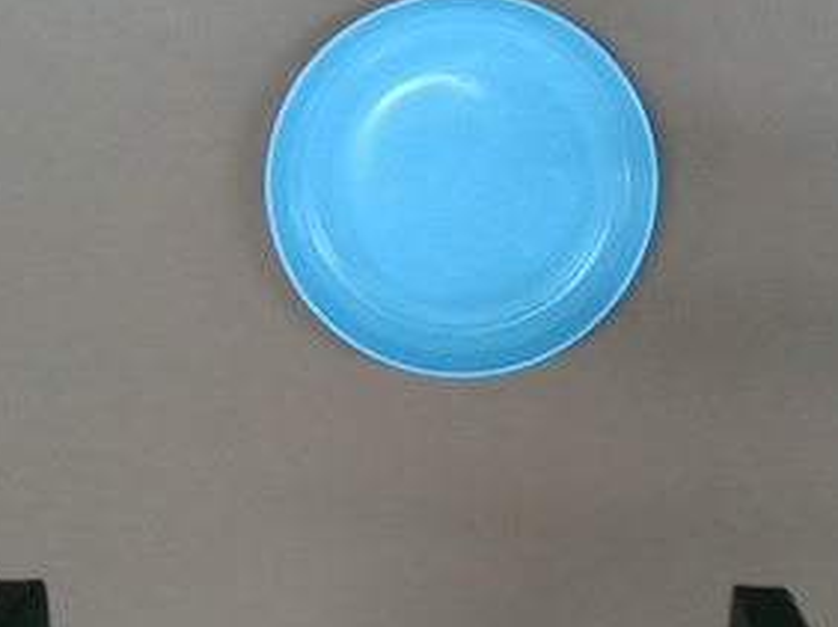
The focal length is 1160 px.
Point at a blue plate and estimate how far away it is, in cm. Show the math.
Position in the image: (459, 185)
Edges: (265, 184), (658, 184)
Size in pixels = 658 - 265 = 393 px
True size ~ 20.1 cm
Distance from the camera = focal length * true size / size in pixels = 1160 * 20.1 / 393 = 59.3 cm
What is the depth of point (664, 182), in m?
0.615
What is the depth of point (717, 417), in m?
0.641
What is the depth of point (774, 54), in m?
0.605
